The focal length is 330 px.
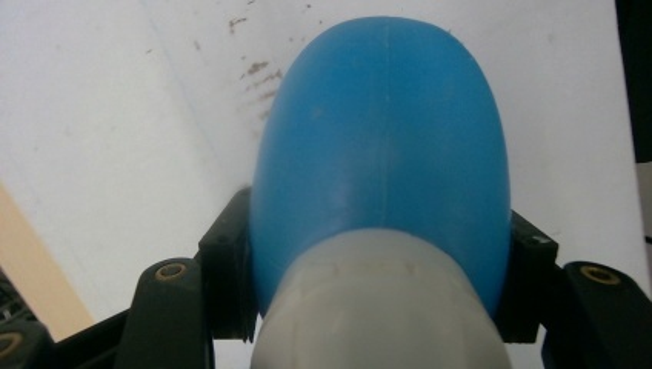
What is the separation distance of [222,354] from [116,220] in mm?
168

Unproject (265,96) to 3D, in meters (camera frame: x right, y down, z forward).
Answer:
(-0.047, -0.068, 0.257)

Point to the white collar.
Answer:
[380, 315]

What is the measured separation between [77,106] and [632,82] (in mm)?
420

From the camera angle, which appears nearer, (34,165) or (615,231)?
(615,231)

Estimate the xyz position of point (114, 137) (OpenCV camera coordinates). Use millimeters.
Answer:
(-179, -40, 280)

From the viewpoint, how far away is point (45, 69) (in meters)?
0.268

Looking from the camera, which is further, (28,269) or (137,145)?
(28,269)

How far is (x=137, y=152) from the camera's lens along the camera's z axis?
0.924 ft

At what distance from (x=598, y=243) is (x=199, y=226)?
1.091 feet

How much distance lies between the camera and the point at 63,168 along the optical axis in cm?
29.4

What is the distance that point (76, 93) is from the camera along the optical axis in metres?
0.272

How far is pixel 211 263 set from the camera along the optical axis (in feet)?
0.239

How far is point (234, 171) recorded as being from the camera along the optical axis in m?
0.278

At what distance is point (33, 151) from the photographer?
0.958 ft

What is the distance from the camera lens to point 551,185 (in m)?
0.255

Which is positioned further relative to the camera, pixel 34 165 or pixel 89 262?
pixel 89 262

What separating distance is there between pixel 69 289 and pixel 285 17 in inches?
13.30
